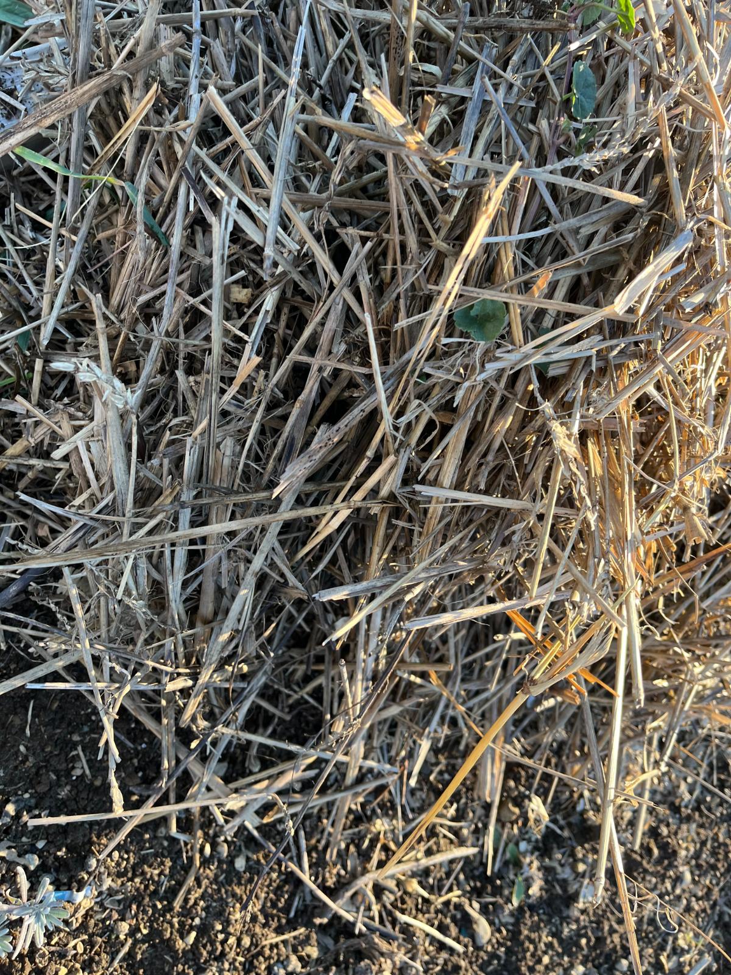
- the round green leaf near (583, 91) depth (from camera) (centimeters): 41.1
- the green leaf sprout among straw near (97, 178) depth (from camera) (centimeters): 42.9
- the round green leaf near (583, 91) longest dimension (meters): 0.024
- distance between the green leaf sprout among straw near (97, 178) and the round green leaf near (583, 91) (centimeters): 21.4
